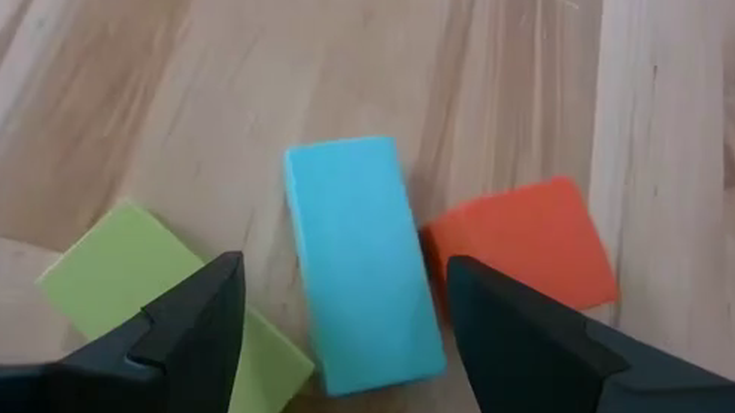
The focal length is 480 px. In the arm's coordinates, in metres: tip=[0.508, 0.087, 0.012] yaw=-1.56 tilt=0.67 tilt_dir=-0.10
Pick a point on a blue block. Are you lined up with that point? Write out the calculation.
Blue block: at (361, 258)
Spot straight below the gripper: (356, 283)
Gap right in the picture ≈ 0.001 m
Gap up in the picture ≈ 0.006 m
Picture right, in the arm's axes = (cos(yaw), sin(yaw)) = (cos(-1.56), sin(-1.56)) = (0.011, -1.000)
Picture up, in the arm's axes = (-sin(yaw), cos(yaw)) = (1.000, 0.011)
Move = gap right × picture right + gap up × picture up = 0.001 × (0.011, -1.000) + 0.006 × (1.000, 0.011) = (0.006, -0.001) m
Goal = tip + move = (0.508, 0.087) + (0.006, -0.001) = (0.514, 0.086) m
Length of the move = √(0.006² + (-0.001)²) = 0.006 m
Lined up (within 0.02 m)? 0.006 < 0.02, so yes
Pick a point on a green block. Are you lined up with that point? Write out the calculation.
Green block: at (127, 269)
Spot straight below the gripper: (356, 283)
Gap right in the picture ≈ -0.054 m
Gap up in the picture ≈ 0.003 m
Picture right, in the arm's axes = (cos(yaw), sin(yaw)) = (cos(-1.56), sin(-1.56)) = (0.011, -1.000)
Picture up, in the arm's axes = (-sin(yaw), cos(yaw)) = (1.000, 0.011)
Move = gap right × picture right + gap up × picture up = -0.054 × (0.011, -1.000) + 0.003 × (1.000, 0.011) = (0.002, 0.054) m
Goal = tip + move = (0.508, 0.087) + (0.002, 0.054) = (0.510, 0.141) m
Length of the move = √(0.002² + 0.054²) = 0.054 m
Lined up (within 0.02 m)? 0.054 ≥ 0.02, so no
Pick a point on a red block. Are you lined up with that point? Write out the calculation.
Red block: at (522, 245)
Spot straight below the gripper: (356, 283)
Gap right in the picture ≈ 0.035 m
Gap up in the picture ≈ 0.007 m
Picture right, in the arm's axes = (cos(yaw), sin(yaw)) = (cos(-1.56), sin(-1.56)) = (0.011, -1.000)
Picture up, in the arm's axes = (-sin(yaw), cos(yaw)) = (1.000, 0.011)
Move = gap right × picture right + gap up × picture up = 0.035 × (0.011, -1.000) + 0.007 × (1.000, 0.011) = (0.007, -0.035) m
Goal = tip + move = (0.508, 0.087) + (0.007, -0.035) = (0.515, 0.052) m
Length of the move = √(0.007² + (-0.035)²) = 0.036 m
Lined up (within 0.02 m)? 0.036 ≥ 0.02, so no
